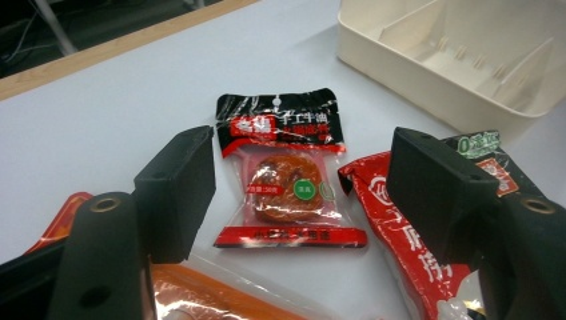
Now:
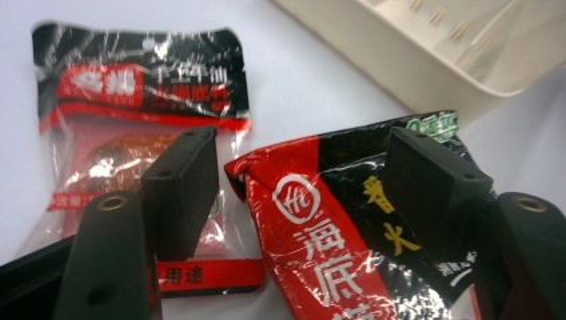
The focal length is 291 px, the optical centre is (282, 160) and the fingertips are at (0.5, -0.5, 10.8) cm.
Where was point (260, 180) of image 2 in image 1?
[361, 178]
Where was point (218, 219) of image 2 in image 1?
[333, 203]
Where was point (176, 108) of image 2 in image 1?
[297, 140]
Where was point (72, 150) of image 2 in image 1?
[246, 164]
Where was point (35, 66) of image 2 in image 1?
[216, 119]
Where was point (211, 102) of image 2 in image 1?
[318, 134]
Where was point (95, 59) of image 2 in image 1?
[247, 112]
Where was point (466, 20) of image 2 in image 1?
[505, 63]
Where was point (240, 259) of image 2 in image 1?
[350, 227]
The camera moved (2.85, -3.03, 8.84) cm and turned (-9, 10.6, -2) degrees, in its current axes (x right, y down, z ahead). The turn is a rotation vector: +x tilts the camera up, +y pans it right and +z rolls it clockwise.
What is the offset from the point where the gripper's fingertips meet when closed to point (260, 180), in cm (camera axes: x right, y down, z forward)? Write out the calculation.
Same point in image 1: (361, 178)
Lens distortion: small
Without the rotation = (361, 178) rotated by (9, -10.6, 2) degrees = (306, 134)
Parallax in x = 306 - 260 = 46 px
Pixels from centre = 306 - 282 = 24 px
Depth = (focal length × move right - pixels from centre × move ahead) / parallax = (291 × 2.85 - 24 × 8.84) / 46 = (829.35 - 212.16) / 46 = 617.19 / 46 = 13.4 cm
Right of the camera = (x - centre x) × depth / focal length = (260 - 282) × 13.4 / 291 = -1.0 cm
Down from the camera = (y - centre y) × depth / focal length = (180 - 160) × 13.4 / 291 = 0.9 cm
Offset = (right, down, depth) - fingertips = (-1.0, 0.9, 13.4) - (0.5, -0.5, 10.8) = (-1.5, 1.4, 2.6) cm
Would the fingertips close on that exact spot? no
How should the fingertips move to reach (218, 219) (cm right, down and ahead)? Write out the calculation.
Same point in image 1: (333, 203)
Lens distortion: small
Without the rotation = (333, 203) rotated by (9, -10.6, 2) degrees = (278, 157)
Parallax in y = 157 - 219 = -62 px
Pixels from centre = 157 - 160 = -3 px
Depth = (focal length × move down - pixels from centre × move ahead) / parallax = (291 × (-3.03) - (-3) × 8.84) / (-62) = (-881.73 - (-26.52)) / (-62) = -855.21 / (-62) = 13.8 cm
Right of the camera = (x - centre x) × depth / focal length = (218 - 282) × 13.8 / 291 = -3.0 cm
Down from the camera = (y - centre y) × depth / focal length = (219 - 160) × 13.8 / 291 = 2.8 cm
Offset = (right, down, depth) - fingertips = (-3.0, 2.8, 13.8) - (0.5, -0.5, 10.8) = (-3.5, 3.3, 3.0) cm
Would the fingertips close on that exact spot? no
